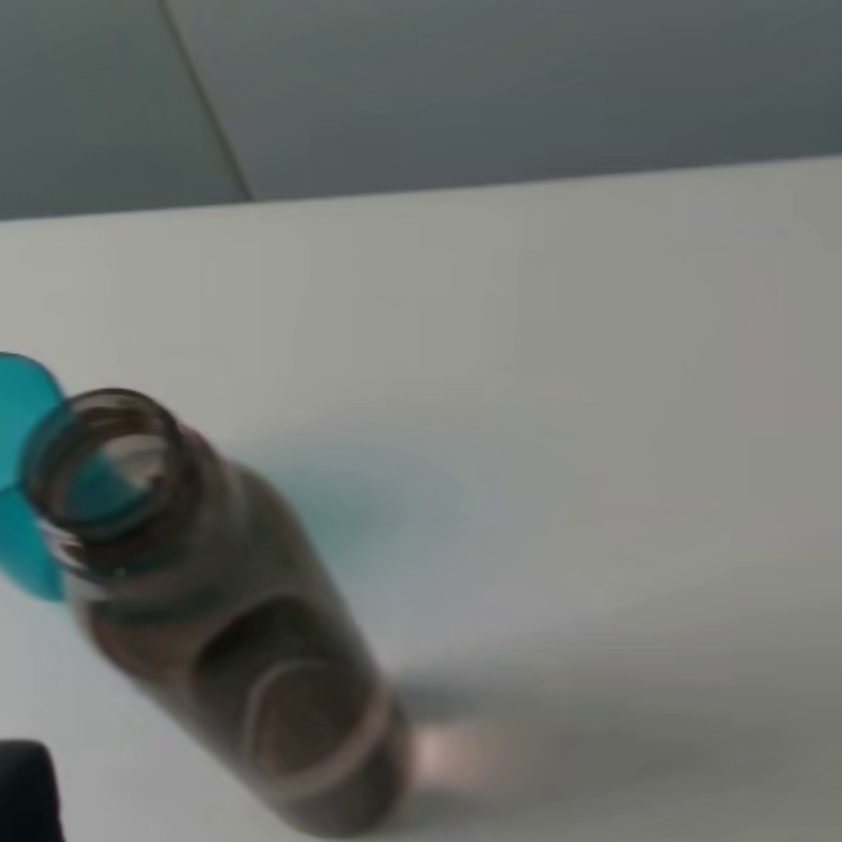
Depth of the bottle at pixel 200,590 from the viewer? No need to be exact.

~30 centimetres

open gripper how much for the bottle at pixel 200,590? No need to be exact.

~6 centimetres

